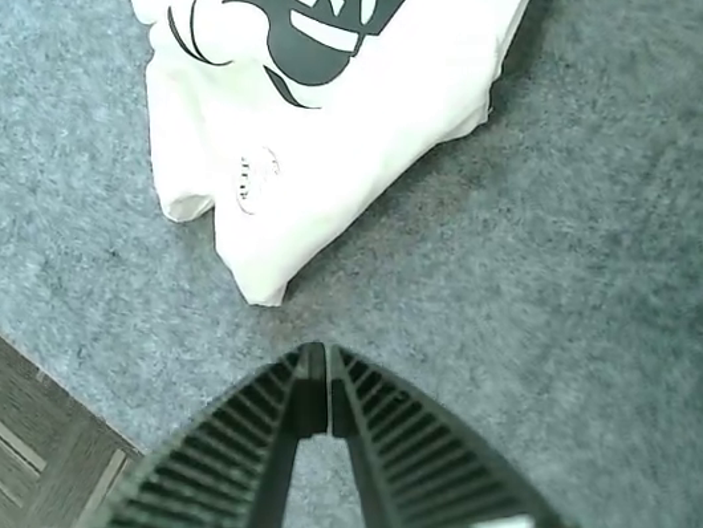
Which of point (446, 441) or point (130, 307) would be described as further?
point (130, 307)

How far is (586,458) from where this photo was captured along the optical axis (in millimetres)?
215

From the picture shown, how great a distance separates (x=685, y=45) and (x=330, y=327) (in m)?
0.166

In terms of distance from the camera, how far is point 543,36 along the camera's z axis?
226 mm

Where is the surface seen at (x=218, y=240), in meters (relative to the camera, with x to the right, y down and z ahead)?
(-0.051, -0.009, 0.230)

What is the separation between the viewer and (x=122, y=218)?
26.2cm

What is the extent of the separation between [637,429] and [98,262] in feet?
0.734

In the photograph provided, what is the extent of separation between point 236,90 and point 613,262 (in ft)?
0.503

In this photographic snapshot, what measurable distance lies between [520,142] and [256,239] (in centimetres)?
10.6

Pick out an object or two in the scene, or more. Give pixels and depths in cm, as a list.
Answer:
- white shirt (320, 85): 21.8 cm
- wooden floor (3, 471): 77.4 cm

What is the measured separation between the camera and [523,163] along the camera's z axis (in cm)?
22.7

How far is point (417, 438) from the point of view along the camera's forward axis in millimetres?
99

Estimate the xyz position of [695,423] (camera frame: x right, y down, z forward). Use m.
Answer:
(0.118, 0.055, 0.209)

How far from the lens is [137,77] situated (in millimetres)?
260

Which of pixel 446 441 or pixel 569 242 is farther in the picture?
pixel 569 242

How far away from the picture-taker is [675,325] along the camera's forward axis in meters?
0.212

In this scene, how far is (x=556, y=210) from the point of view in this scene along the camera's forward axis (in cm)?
22.3
